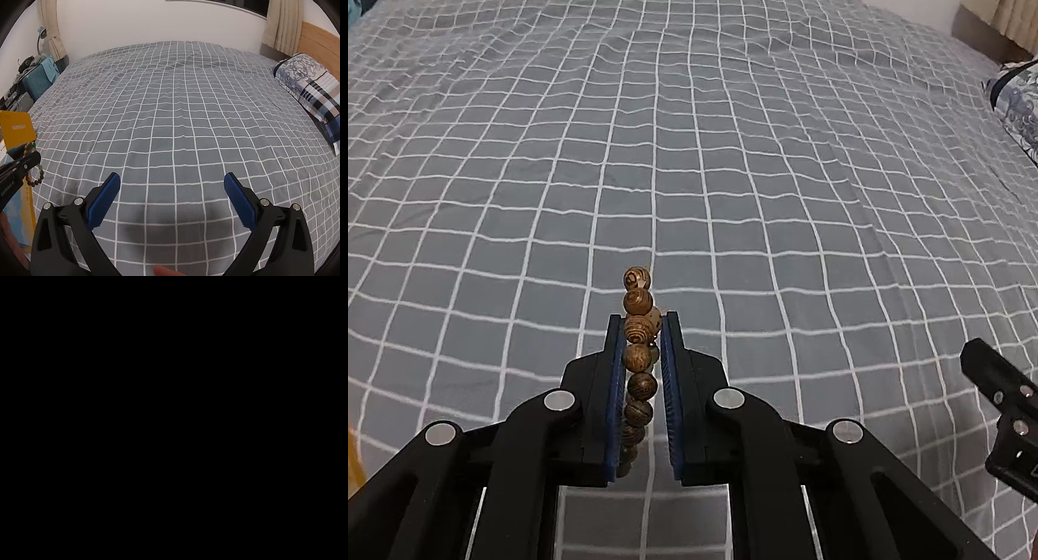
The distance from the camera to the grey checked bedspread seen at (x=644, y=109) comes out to 43 centimetres.
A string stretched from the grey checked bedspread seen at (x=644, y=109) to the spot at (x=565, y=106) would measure 10 centimetres.
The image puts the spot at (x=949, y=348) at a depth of 29 centimetres.
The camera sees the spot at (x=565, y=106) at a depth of 42 centimetres.
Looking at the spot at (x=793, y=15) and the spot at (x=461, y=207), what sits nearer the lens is the spot at (x=461, y=207).
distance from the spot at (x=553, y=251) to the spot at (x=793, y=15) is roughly 72 centimetres
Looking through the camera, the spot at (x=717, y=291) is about 29 centimetres away.
